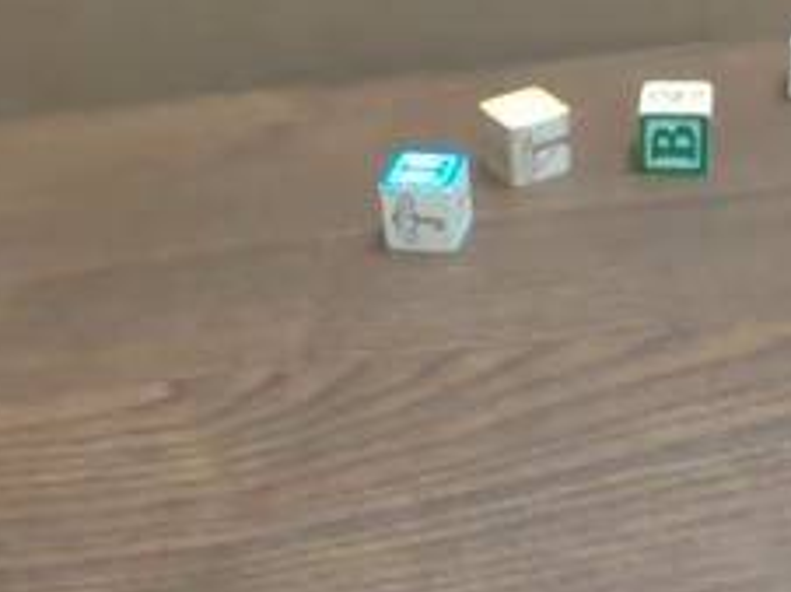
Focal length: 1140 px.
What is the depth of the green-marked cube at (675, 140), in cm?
50.1
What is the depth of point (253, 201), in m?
0.519
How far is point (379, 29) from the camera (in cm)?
63.3
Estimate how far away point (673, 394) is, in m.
0.372
